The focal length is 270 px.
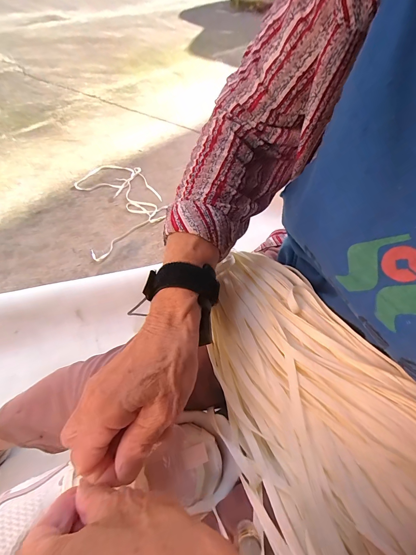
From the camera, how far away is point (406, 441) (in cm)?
20.2

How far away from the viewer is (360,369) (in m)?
0.236

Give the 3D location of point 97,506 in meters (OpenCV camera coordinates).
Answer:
(-0.062, 0.129, 0.154)

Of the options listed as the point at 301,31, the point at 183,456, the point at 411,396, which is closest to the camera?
the point at 301,31

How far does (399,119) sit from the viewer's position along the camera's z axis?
154 millimetres

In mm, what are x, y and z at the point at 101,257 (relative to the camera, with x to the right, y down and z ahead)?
(-344, -63, 881)

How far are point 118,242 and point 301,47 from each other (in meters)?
0.828

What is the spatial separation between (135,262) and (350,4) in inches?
30.97

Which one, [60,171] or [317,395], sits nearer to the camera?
[317,395]

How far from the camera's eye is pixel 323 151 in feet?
0.663

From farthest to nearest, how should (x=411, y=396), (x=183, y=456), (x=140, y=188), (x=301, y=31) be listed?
(x=140, y=188)
(x=183, y=456)
(x=411, y=396)
(x=301, y=31)

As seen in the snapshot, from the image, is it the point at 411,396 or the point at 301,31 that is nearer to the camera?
the point at 301,31

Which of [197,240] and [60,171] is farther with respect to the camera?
[60,171]

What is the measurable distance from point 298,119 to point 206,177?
0.094 metres

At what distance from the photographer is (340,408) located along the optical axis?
0.742ft

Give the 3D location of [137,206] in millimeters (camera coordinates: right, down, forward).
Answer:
(-276, -277, 1063)

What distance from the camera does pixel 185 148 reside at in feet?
4.705

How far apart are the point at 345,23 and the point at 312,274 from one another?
207mm

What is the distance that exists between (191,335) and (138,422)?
2.58 inches

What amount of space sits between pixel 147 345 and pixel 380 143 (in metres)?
0.197

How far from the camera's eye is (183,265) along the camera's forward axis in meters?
0.208

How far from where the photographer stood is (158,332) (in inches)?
7.52

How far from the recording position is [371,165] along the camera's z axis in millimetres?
178
